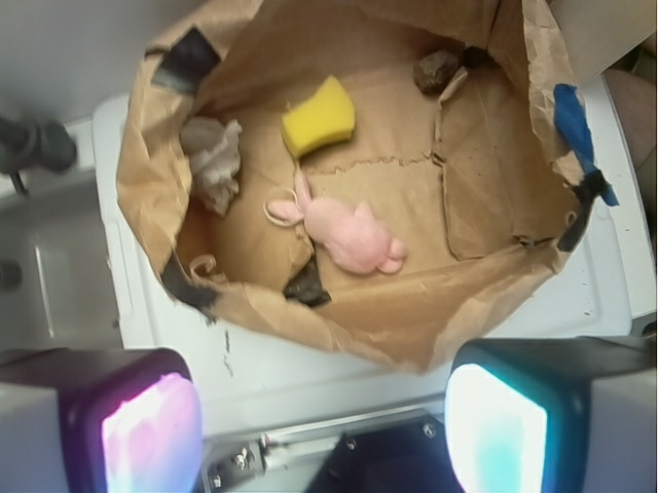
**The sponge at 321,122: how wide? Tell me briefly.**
36 millimeters or so.

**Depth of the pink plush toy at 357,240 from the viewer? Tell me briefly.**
Roughly 227 millimeters from the viewpoint.

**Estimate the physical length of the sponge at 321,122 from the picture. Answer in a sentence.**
That's around 57 millimeters.

